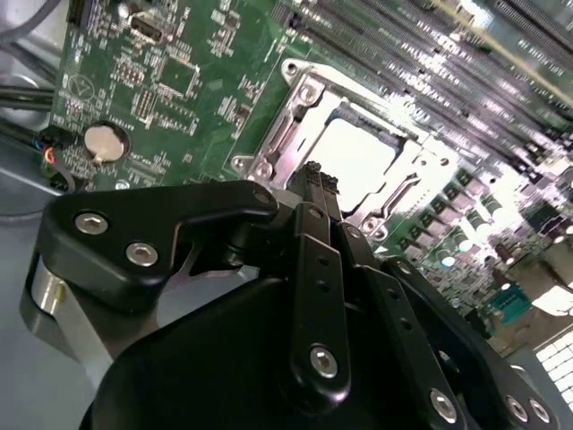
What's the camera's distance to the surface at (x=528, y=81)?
6.4 inches
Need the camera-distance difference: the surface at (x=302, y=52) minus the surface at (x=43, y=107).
-1.0 inches
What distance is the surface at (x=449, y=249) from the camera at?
8.6 inches
